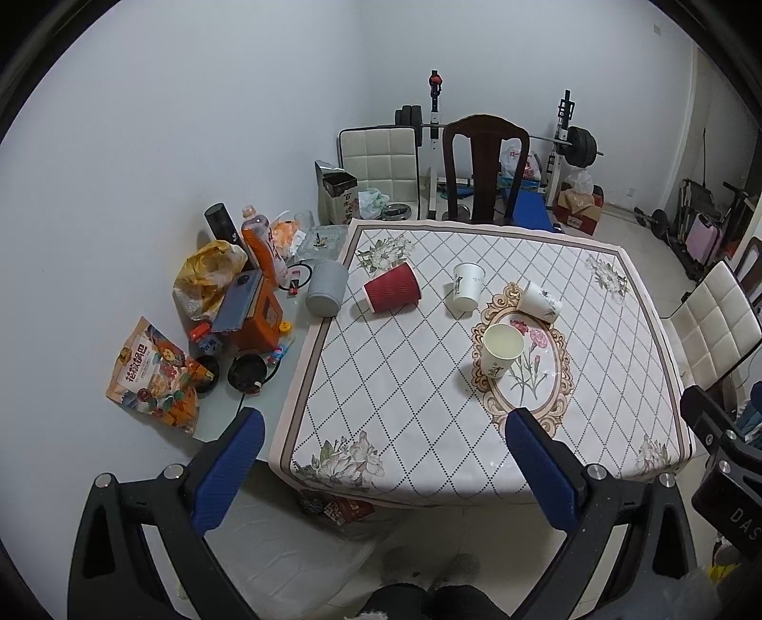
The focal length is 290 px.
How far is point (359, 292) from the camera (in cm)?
68.9
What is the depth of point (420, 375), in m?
0.544
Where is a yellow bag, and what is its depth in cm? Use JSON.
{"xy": [209, 272], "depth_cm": 54.9}
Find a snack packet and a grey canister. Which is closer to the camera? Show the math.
Snack packet: pixel (154, 377), depth ~ 41.9 cm
Grey canister: pixel (327, 287), depth ~ 60.6 cm
Comparison: 41.9 < 60.6
Closer: snack packet
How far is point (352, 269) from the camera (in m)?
0.740
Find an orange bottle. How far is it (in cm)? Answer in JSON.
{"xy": [259, 241], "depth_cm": 61.0}
